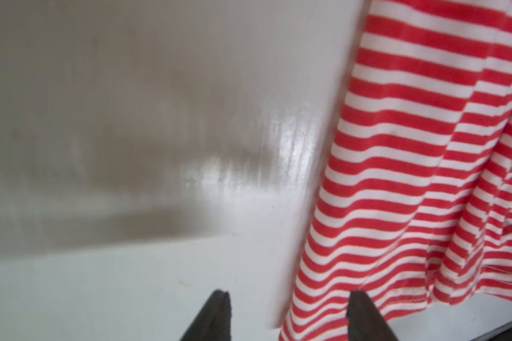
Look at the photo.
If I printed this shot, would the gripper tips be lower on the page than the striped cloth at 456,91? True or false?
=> True.
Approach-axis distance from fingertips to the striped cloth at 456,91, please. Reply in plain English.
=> The axial distance from the jaws to the striped cloth at 456,91 is 4.2 centimeters.
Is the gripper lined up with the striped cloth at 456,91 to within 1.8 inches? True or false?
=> False.
